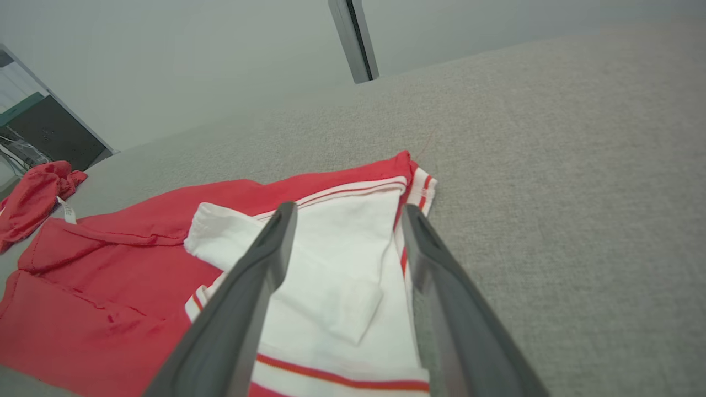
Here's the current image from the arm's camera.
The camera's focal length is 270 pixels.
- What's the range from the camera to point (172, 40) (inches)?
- 25.2 inches
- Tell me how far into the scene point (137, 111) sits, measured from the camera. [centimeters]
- 82.5 centimeters
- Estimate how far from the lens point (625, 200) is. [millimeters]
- 142 millimeters
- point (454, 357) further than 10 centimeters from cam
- No
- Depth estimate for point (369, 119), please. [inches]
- 10.9 inches
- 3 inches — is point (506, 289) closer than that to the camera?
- No
